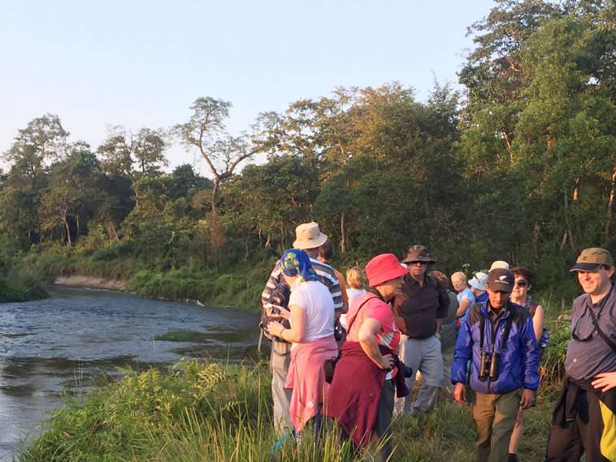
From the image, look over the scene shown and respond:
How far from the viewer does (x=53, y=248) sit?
165ft

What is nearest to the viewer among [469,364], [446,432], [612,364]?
[612,364]

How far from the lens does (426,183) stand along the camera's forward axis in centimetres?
2272

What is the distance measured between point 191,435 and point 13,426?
5.56m

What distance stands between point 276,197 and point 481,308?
29.4 m

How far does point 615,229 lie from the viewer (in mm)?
25186

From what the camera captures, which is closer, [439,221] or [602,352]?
[602,352]

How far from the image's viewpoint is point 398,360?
4.43m

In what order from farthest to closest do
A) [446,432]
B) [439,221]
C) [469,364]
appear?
[439,221]
[446,432]
[469,364]

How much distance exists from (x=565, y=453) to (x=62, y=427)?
4.61 meters

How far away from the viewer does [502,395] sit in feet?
15.9

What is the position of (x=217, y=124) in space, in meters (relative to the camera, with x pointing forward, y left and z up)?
(47.42, 6.16, 7.21)

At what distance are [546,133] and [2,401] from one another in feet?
63.3

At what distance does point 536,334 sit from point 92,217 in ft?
165

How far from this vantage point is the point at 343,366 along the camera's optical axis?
14.0 ft

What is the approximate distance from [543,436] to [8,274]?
34.0 m

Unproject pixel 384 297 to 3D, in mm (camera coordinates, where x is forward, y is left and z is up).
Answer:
(4601, -498, -434)

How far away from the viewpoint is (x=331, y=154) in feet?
119

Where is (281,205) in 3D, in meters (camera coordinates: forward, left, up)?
(34.51, 1.30, 1.23)

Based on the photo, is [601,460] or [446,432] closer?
[601,460]

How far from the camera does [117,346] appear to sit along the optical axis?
17.4 meters

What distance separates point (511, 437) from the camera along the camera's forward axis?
5.30 meters

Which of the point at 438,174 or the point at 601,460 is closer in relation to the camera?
the point at 601,460
